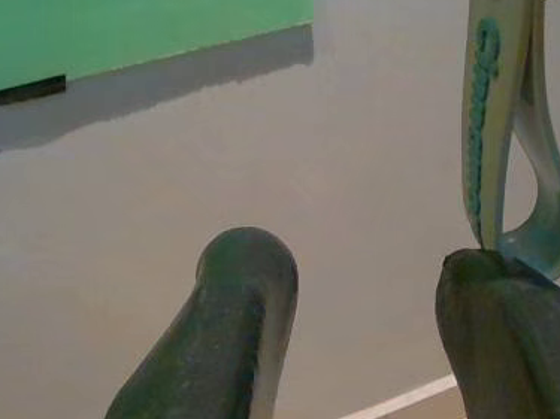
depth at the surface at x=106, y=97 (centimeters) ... 54
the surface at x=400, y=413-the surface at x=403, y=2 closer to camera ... surface at x=403, y=2
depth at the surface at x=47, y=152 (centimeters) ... 54
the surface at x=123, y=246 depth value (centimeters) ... 62
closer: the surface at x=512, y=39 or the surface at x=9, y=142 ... surface at x=512, y=39
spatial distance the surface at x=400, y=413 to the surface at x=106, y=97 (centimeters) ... 64
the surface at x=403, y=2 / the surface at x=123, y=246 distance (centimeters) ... 37
